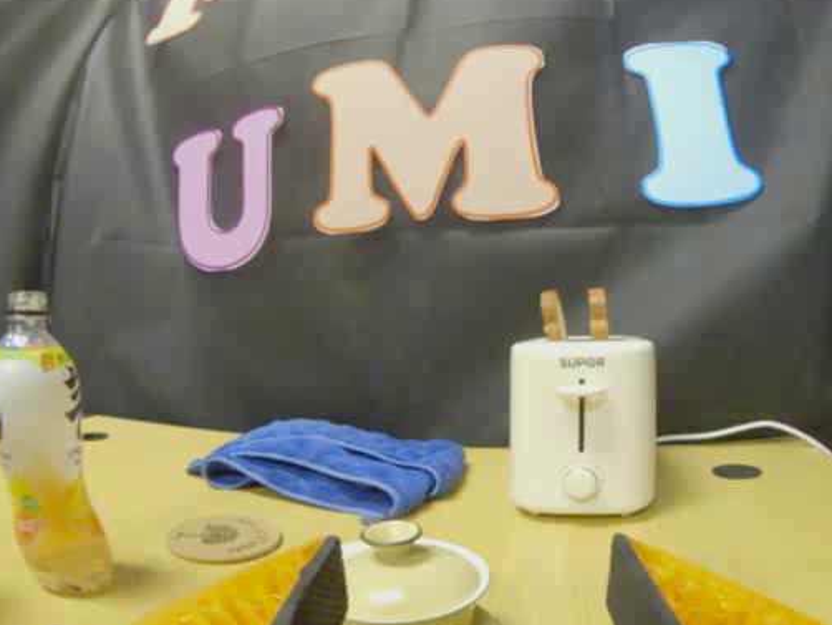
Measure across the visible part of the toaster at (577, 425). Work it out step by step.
Physical span ≈ 13.0 cm
Opposite edges: (511, 425), (655, 425)
Apparent span = 655 - 511 = 144 px
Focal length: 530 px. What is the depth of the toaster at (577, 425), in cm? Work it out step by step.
Depth = focal length × physical span / apparent span = 530 × 13.0 / 144 = 47.8 cm
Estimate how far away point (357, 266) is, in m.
0.841
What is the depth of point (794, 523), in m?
0.390
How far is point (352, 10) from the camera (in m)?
0.845
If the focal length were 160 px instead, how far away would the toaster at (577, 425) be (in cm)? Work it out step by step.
Depth = focal length × physical span / apparent span = 160 × 13.0 / 144 = 14.4 cm
